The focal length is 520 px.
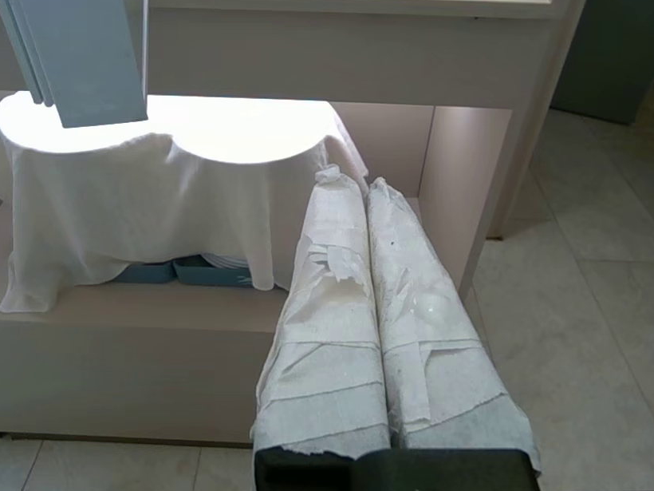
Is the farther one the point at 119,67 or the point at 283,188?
the point at 283,188

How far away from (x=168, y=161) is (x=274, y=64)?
0.936 ft

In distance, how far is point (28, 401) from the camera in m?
0.95

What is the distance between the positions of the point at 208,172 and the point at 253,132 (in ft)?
0.29

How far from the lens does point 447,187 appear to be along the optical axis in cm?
80.5

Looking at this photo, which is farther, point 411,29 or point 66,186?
point 66,186

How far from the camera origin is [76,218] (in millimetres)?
754

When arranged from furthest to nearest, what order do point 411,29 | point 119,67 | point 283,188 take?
point 283,188, point 411,29, point 119,67

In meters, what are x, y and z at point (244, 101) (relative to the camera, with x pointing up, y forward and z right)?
(0.215, 0.771, -0.124)

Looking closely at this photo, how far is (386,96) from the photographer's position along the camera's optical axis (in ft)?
1.71

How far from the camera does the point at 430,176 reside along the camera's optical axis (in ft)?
3.06

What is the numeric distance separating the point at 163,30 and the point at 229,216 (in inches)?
12.14

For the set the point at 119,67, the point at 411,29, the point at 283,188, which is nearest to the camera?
the point at 119,67

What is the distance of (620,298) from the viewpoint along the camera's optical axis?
4.621 ft

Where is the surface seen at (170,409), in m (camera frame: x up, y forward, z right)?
(-0.302, 0.961, -0.290)

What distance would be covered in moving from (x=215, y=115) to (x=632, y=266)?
129.1cm

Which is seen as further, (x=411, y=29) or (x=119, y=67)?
(x=411, y=29)

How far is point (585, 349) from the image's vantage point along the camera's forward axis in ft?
4.26

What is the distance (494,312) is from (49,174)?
1.08 meters

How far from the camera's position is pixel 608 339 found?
1.32 metres

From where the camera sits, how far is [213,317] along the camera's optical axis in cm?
81.4

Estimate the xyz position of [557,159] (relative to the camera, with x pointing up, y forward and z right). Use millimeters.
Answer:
(300, 1804, 800)

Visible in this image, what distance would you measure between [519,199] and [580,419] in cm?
71.9
